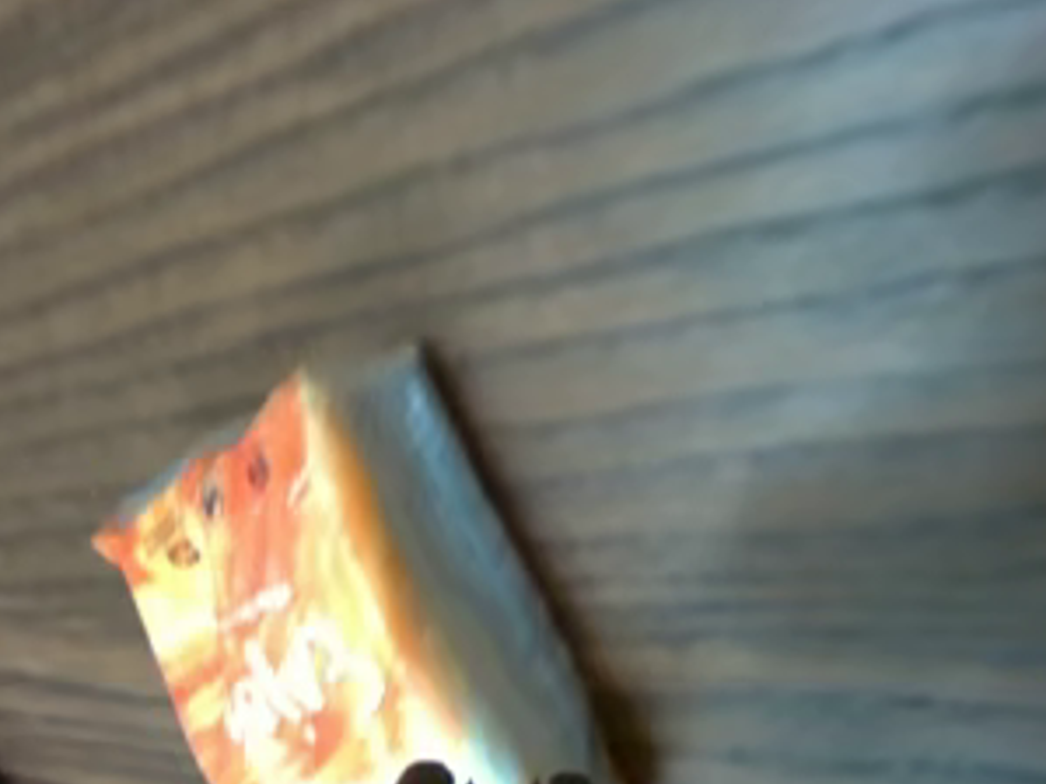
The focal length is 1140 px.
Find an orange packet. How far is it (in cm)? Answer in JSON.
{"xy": [337, 645], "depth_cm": 13.6}
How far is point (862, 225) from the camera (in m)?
0.129
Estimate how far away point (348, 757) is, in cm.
13.8
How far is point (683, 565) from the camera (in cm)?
14.7
